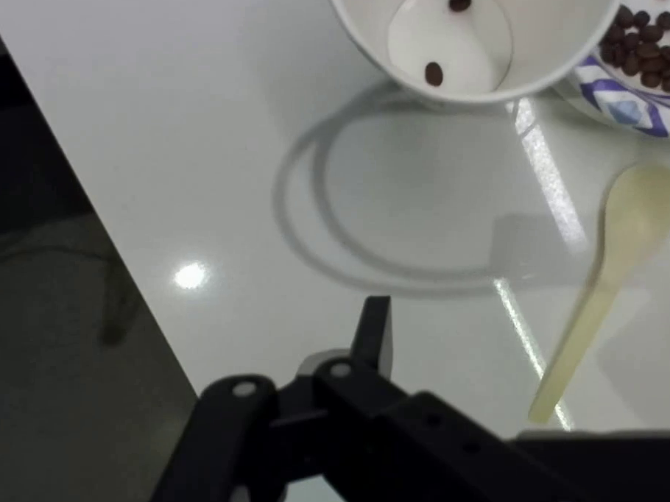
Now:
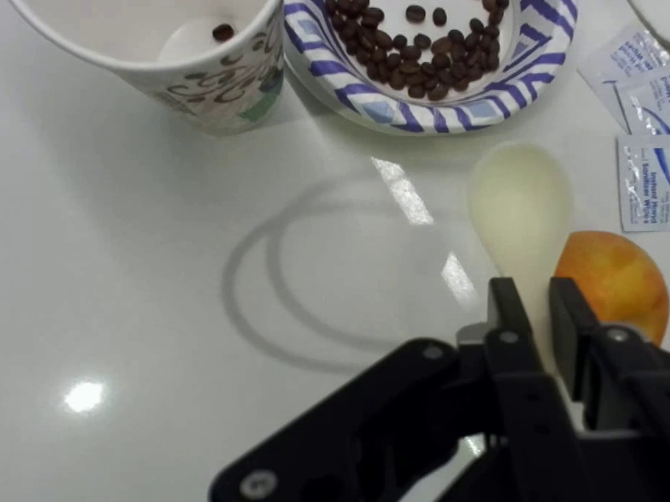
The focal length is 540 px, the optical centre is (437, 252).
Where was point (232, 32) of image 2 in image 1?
[469, 3]
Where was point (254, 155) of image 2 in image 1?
[472, 136]
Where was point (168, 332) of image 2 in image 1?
hidden
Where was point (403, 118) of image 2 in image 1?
[649, 122]
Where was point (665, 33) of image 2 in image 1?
out of view
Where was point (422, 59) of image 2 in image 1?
[662, 42]
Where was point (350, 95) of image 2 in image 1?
[596, 91]
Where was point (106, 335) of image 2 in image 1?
[320, 299]
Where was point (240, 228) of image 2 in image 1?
[451, 210]
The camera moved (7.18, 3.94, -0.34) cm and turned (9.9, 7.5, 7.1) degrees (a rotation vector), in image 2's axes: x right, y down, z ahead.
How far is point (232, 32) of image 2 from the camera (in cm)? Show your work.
Same point in image 1: (469, 3)
Lens distortion: small
Without the rotation = (469, 3) rotated by (-9.9, -7.5, -7.1) degrees = (375, 110)
Shift in x = 375 − 232 = 143 px
Pixels from centre = 375 − 437 = -62 px
Depth = (focal length × move right − pixels from centre × move ahead) ÷ shift = (540 × 7.18 − (-62) × (-0.34)) ÷ 143 = (3877.2 − 21.08) ÷ 143 = 3856.12 ÷ 143 = 27.0 cm
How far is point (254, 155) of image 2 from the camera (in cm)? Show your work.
Same point in image 1: (472, 136)
Lens distortion: small
Without the rotation = (472, 136) rotated by (-9.9, -7.5, -7.1) degrees = (393, 232)
Shift in x = 393 − 254 = 139 px
Pixels from centre = 393 − 437 = -44 px
Depth = (focal length × move right − pixels from centre × move ahead) ÷ shift = (540 × 7.18 − (-44) × (-0.34)) ÷ 139 = (3877.2 − 14.96) ÷ 139 = 3862.24 ÷ 139 = 27.8 cm
